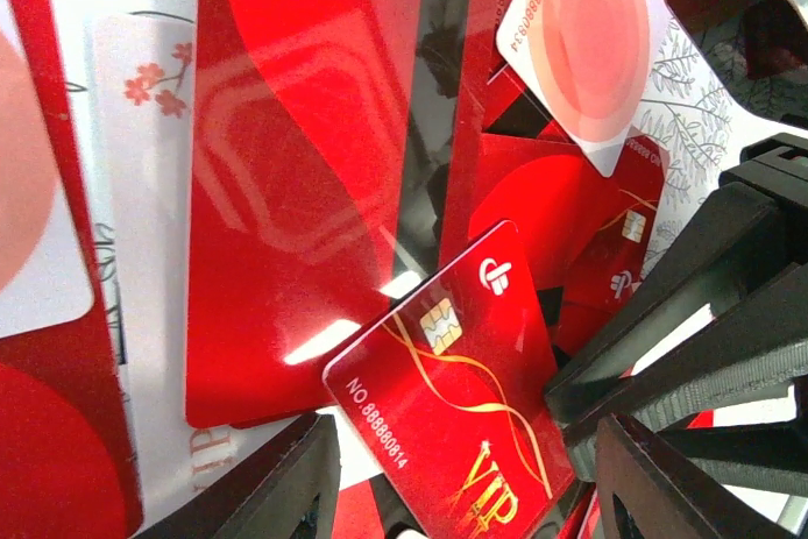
Q1. If the photo were rotated a quarter turn clockwise, would the white card near (x=579, y=37) end up nearer the bottom or top?
A1. bottom

Q2. Answer true or false: the red credit card near (x=434, y=381) is to the left of the white card near (x=579, y=37).
A2. true

Q3. Rejecting the object shown higher in the frame, which of the white card near (x=579, y=37) or the red credit card near (x=434, y=381) would be chosen?
A3. the red credit card

